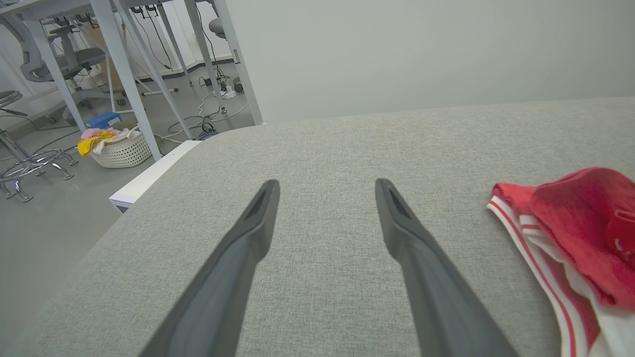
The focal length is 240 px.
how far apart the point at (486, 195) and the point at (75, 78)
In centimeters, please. 333.7 cm.
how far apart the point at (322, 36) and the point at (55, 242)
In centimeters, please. 123.0 cm.
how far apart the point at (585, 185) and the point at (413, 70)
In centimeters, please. 49.8 cm.
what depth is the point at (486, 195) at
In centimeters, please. 22.3 cm.
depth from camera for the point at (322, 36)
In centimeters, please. 57.0 cm.
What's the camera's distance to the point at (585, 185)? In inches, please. 6.2 in.
